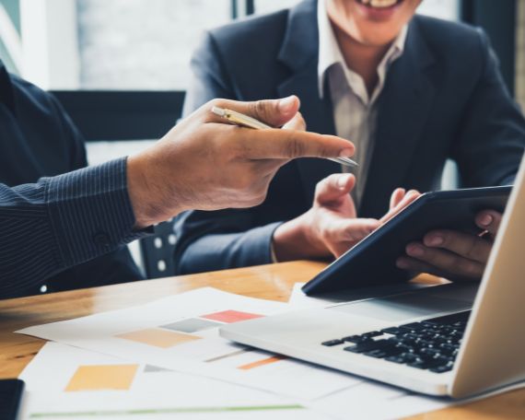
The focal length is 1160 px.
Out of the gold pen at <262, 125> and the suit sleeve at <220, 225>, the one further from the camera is the suit sleeve.
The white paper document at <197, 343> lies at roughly 36 inches from the camera.
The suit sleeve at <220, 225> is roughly 5 inches across.
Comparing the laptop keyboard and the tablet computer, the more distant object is the tablet computer.
